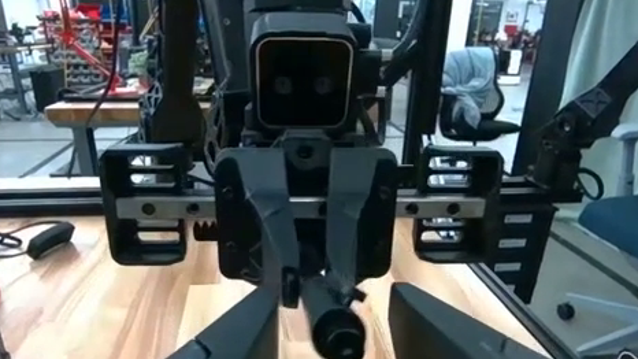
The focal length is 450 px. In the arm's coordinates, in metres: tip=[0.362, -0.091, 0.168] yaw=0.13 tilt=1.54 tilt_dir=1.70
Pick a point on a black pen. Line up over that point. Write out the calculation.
Black pen: at (337, 333)
Going straight down, the gripper lands at: (340, 311)
Gap right in the picture ≈ -0.001 m
Gap up in the picture ≈ -0.006 m
Picture right, in the arm's axes = (cos(yaw), sin(yaw)) = (cos(0.13), sin(0.13)) = (0.992, 0.130)
Picture up, in the arm's axes = (-sin(yaw), cos(yaw)) = (-0.130, 0.992)
Move = gap right × picture right + gap up × picture up = -0.001 × (0.992, 0.130) + (-0.006) × (-0.130, 0.992) = (0.000, -0.006) m
Target = tip + move = (0.362, -0.091) + (0.000, -0.006) = (0.362, -0.097) m
Distance to move = √(0.000² + (-0.006)²) = 0.006 m
Lined up before the move (within 0.02 m)? 0.006 < 0.02, so yes
